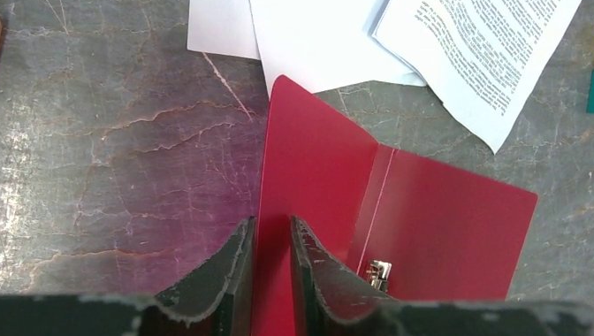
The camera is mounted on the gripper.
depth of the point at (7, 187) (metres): 0.219
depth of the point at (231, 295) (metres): 0.076
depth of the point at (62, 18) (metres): 0.220
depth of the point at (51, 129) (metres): 0.226
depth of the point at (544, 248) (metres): 0.488
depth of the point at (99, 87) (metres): 0.234
